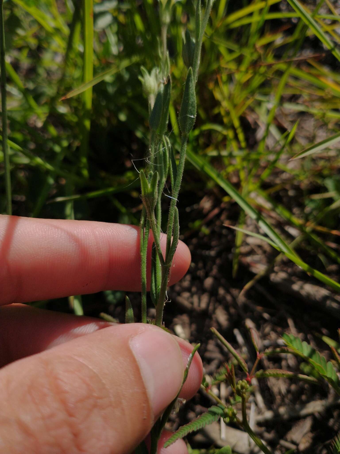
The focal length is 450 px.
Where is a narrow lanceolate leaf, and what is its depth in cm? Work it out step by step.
Pixel: (100, 77)
Edges: (60, 100), (137, 57)
Size in pixels = √((137 - 60)² + (100 - 57)²) = 88 px
Physical size ≈ 2.3 cm
Depth = focal length × physical size / size in pixels = 450 × 2.3 / 88 = 11.8 cm
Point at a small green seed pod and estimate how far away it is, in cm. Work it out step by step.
Pixel: (187, 106)
Edges: (186, 135), (190, 67)
Size in pixels = √((190 - 186)² + (135 - 67)²) = 68 px
Physical size ≈ 1.4 cm
Depth = focal length × physical size / size in pixels = 450 × 1.4 / 68 = 9.3 cm
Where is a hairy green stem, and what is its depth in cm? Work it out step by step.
Pixel: (170, 233)
Edges: (157, 325), (185, 135)
Size in pixels = √((185 - 157)² + (325 - 135)²) = 192 px
Physical size ≈ 4.1 cm
Depth = focal length × physical size / size in pixels = 450 × 4.1 / 192 = 9.6 cm
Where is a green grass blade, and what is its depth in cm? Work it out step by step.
Pixel: (238, 199)
Edges: (186, 150), (294, 254)
Size in pixels = √((294 - 186)² + (254 - 150)²) = 150 px
Physical size ≈ 4.0 cm
Depth = focal length × physical size / size in pixels = 450 × 4.0 / 150 = 12.0 cm
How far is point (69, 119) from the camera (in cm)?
15.0
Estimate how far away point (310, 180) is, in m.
0.15
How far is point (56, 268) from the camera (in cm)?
12.7
